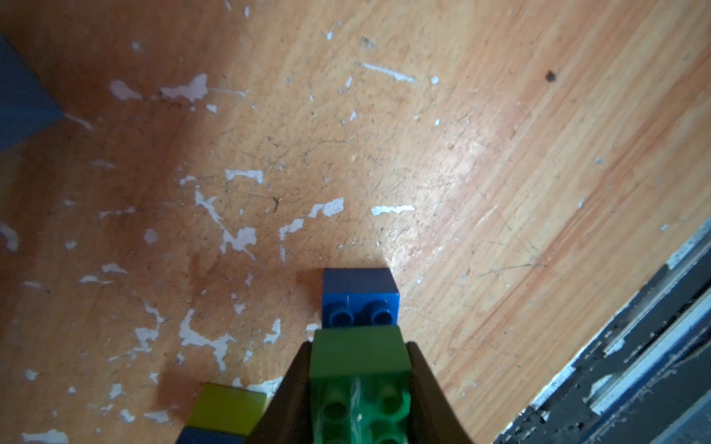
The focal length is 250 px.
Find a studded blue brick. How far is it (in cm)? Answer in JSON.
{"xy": [361, 295], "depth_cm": 9.8}
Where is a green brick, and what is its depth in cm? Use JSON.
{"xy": [361, 369], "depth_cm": 7.7}
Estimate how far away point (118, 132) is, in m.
0.089
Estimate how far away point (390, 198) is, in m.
0.108
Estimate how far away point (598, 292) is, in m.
0.137
